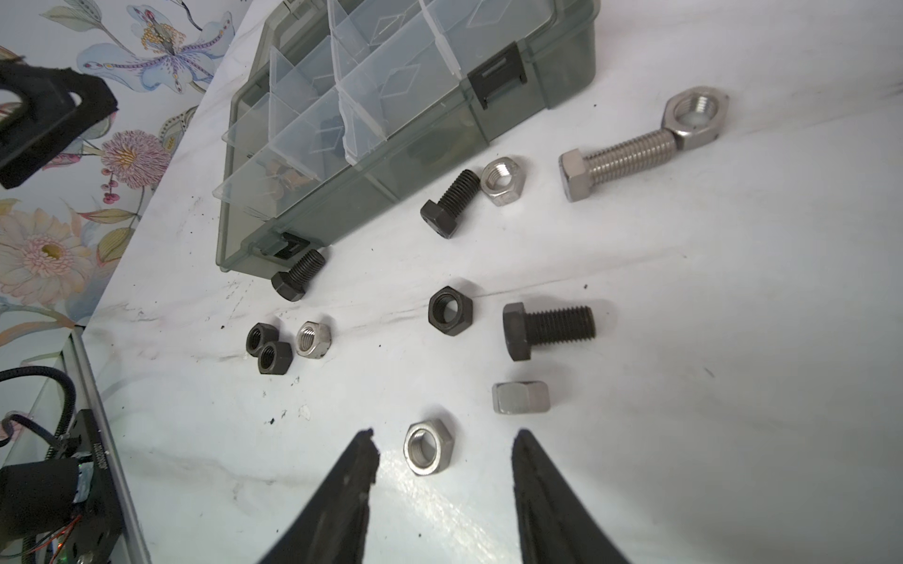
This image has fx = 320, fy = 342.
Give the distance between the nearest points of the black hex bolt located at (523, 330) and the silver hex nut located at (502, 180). 0.064 m.
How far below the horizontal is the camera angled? 59 degrees.
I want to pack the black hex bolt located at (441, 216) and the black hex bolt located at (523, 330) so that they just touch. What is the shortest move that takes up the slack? 0.061 m.
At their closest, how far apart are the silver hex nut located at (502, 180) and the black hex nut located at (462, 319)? 0.055 m.
